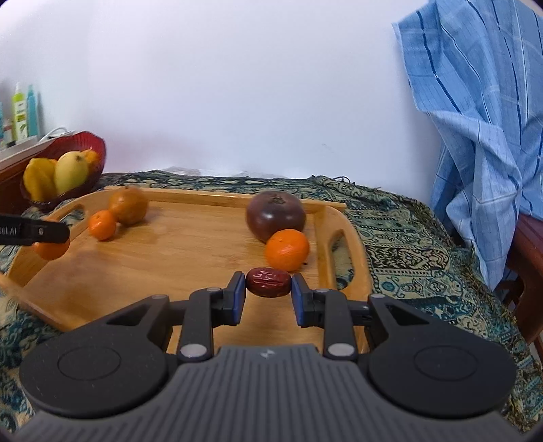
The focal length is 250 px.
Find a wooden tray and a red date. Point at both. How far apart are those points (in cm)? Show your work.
Wooden tray: at (193, 238), depth: about 27.1 cm
Red date: at (263, 281), depth: about 13.0 cm
Difference in the image plane: about 8.1 cm
Depth difference = 27.1 - 13.0 = 14.1 cm
Total distance = sqrt(difference in the image plane^2 + depth difference^2) = sqrt(8.1^2 + 14.1^2) = 16.3 cm
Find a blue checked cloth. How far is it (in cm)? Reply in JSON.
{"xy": [461, 86], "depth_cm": 36.4}
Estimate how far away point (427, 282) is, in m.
0.230
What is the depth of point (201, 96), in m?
0.519
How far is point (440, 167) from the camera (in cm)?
47.7
